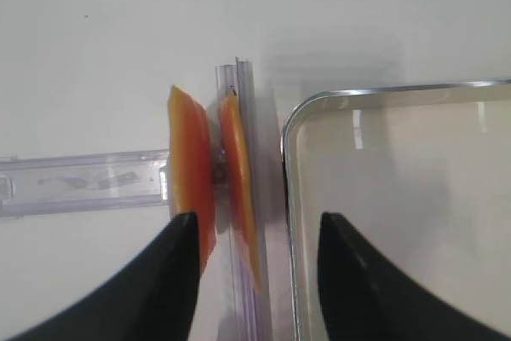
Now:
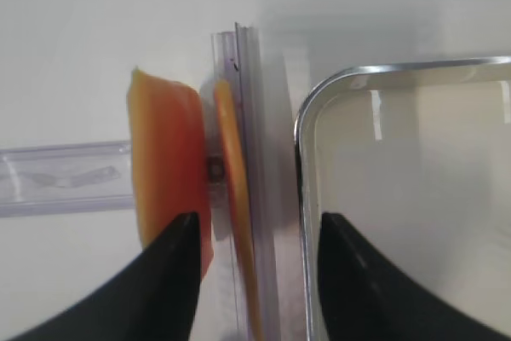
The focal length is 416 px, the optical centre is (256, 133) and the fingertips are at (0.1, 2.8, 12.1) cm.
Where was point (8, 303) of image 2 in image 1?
[40, 291]
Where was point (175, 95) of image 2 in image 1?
[195, 109]
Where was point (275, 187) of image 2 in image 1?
[266, 188]
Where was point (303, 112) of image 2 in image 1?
[288, 127]
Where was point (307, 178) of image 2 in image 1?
[291, 180]
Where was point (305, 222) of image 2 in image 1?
[290, 217]
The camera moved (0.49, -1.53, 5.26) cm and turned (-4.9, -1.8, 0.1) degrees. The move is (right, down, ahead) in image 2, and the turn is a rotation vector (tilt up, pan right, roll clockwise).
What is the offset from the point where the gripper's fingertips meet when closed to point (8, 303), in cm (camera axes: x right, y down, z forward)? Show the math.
In image 1: (40, 291)
Lens distortion: small
With the camera's turn undone = (40, 291) rotated by (4.9, 1.8, -0.1) degrees = (62, 250)
Disparity in x = 62 - 8 = 54 px
Pixels from centre = 62 - 256 = -194 px
Depth = (focal length * move right - pixels from centre * move ahead) / disparity = (416 * 0.49 - (-194) * 5.26) / 54 = (203.84 - (-1020.44)) / 54 = 1224.28 / 54 = 22.7 cm
Right of the camera ~ -13.4 cm
Down from the camera ~ 9.2 cm
From the fingertips = (right, down, depth) - fingertips = (-13.4, 9.2, 22.7) - (0.1, 2.8, 12.1) = (-13.5, 6.4, 10.6) cm
Would closing now pinch that exact spot? no
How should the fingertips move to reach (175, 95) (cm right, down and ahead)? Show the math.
In image 1: (195, 109)
Lens distortion: small
With the camera's turn undone = (195, 109) rotated by (4.9, 1.8, -0.1) degrees = (208, 73)
Disparity in x = 208 - 175 = 33 px
Pixels from centre = 208 - 256 = -48 px
Depth = (focal length * move right - pixels from centre * move ahead) / disparity = (416 * 0.49 - (-48) * 5.26) / 33 = (203.84 - (-252.48)) / 33 = 456.32 / 33 = 13.8 cm
Right of the camera = (x - centre x) * depth / focal length = (175 - 256) * 13.8 / 416 = -2.7 cm
Down from the camera = (y - centre y) * depth / focal length = (95 - 133) * 13.8 / 416 = -1.3 cm
From the fingertips = (right, down, depth) - fingertips = (-2.7, -1.3, 13.8) - (0.1, 2.8, 12.1) = (-2.8, -4.1, 1.7) cm
Would closing now pinch that exact spot? no
